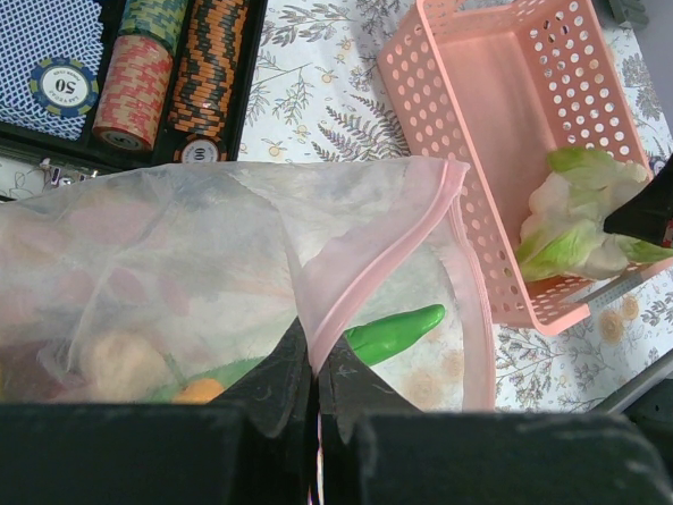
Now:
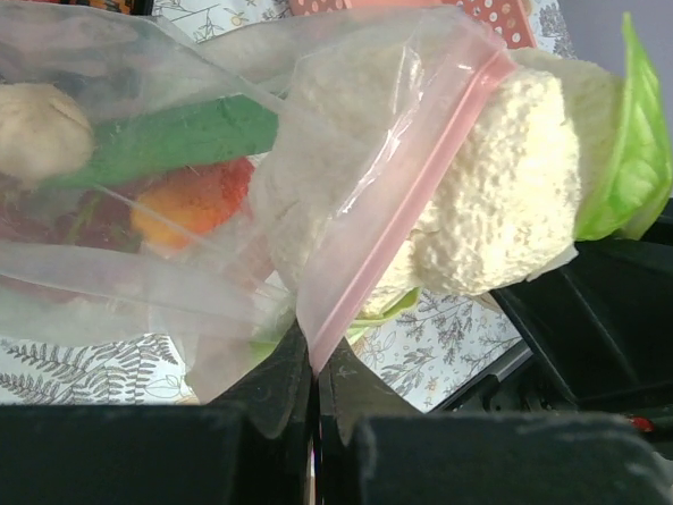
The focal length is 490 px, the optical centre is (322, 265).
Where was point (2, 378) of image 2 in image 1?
hidden
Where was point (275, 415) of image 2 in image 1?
on the gripper
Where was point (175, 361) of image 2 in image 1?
hidden
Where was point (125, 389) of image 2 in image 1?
hidden
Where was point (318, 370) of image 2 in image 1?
on the gripper
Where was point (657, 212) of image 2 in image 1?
out of view
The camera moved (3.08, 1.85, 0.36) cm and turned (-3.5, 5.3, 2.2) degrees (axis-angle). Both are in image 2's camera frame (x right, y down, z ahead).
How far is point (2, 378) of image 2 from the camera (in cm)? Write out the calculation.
Match in image 1: hidden, so can't triangulate
Depth by eye: about 31.3 cm
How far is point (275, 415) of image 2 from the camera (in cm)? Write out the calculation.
Match in image 1: it moves with the camera, so can't triangulate
Depth by eye: about 7.5 cm
